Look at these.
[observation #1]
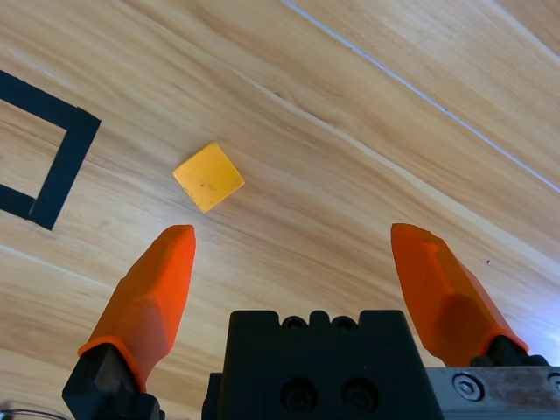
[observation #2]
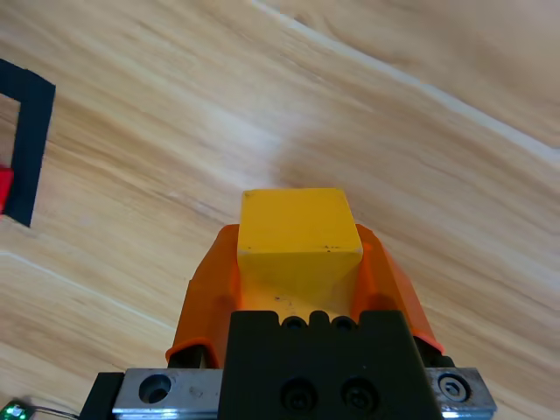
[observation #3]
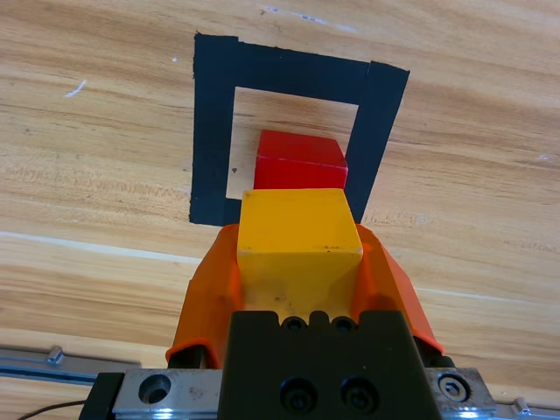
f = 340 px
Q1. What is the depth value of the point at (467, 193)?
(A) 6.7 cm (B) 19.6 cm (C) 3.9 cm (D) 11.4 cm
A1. B

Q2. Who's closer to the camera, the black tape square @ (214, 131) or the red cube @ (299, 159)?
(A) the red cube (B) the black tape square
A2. A

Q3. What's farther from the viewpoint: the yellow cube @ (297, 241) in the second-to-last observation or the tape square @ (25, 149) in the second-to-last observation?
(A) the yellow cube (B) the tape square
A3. B

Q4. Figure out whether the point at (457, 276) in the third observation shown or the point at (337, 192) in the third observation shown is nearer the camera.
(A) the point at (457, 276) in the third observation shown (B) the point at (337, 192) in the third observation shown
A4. B

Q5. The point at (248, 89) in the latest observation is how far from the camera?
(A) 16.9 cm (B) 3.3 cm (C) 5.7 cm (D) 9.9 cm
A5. A

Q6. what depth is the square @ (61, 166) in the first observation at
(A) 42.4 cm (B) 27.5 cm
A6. B

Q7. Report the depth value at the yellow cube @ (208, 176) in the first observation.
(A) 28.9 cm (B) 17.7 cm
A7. A

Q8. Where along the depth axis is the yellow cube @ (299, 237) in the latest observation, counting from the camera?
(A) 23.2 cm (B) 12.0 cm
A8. B

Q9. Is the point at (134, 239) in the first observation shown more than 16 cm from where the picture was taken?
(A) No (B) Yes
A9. B

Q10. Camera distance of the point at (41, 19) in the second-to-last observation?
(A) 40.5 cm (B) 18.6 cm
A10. B

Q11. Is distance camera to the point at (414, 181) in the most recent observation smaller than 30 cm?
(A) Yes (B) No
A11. A

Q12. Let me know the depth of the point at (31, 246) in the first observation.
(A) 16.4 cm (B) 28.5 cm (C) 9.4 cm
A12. B

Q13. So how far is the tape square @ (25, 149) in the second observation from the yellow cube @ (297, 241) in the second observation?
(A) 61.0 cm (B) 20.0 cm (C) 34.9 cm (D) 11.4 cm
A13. B

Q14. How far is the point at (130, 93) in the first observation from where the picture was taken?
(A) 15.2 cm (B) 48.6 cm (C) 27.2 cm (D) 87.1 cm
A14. C

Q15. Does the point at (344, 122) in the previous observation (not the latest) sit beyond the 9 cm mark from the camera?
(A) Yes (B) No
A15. A

